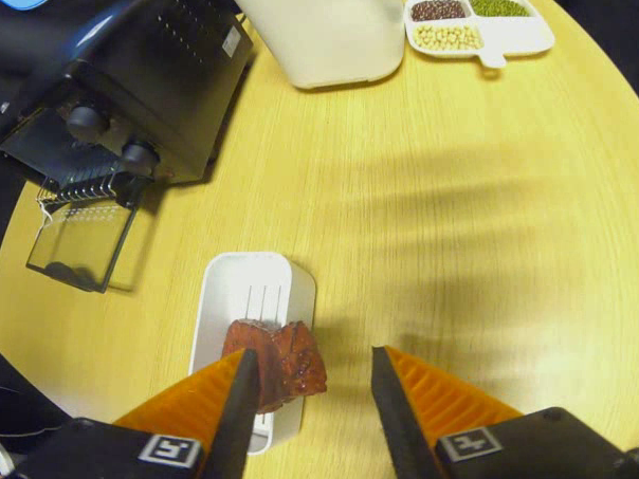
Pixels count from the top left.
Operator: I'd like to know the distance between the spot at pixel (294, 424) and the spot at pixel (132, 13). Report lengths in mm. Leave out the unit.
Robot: 413
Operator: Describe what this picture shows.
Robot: A gripper with orange-lined fingers is over a light wooden table holding a white container with a reddish-brown item in it, a black toaster oven with its door open, a white bin and a divided dish of beans.
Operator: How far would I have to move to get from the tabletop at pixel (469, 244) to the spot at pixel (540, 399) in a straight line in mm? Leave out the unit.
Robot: 138
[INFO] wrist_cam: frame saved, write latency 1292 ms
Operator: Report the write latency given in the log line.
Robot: The write latency is 1292 ms.
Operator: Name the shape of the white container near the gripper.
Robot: Rectangular with rounded corners
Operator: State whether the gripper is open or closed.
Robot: The gripper is open.
